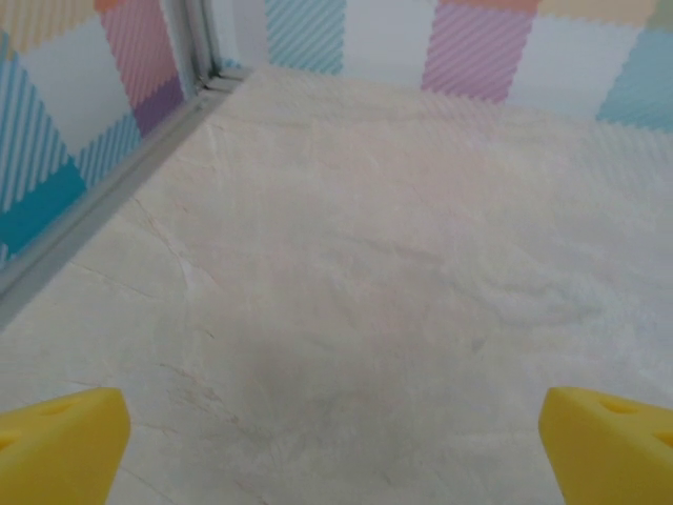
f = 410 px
How far is pixel (34, 265) from pixel (96, 160) (millimetres)? Answer in JSON. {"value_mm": 144}
So how far is pixel (630, 117) from pixel (355, 321) (millimetres)? Answer in JSON. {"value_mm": 361}
Estimate how far from the lens pixel (96, 160) is. Give it in millimetres. Answer in JSON. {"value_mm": 380}
Along the viewing direction, how far away is pixel (296, 465) (millimetres)? Answer in JSON. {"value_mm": 185}
If you measured from the camera, would pixel (355, 321) or pixel (630, 117) be closer? Answer in JSON. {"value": "pixel (355, 321)"}
Which is the more faraway one, pixel (359, 420) or pixel (443, 59)? Answer in JSON. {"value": "pixel (443, 59)"}
Taking 380 mm as the threshold, is pixel (34, 265) beyond it from the camera? Answer in JSON. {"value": false}
Between pixel (359, 420) and pixel (296, 465), how far is it (millimetres)? Answer in JSON. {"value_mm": 36}
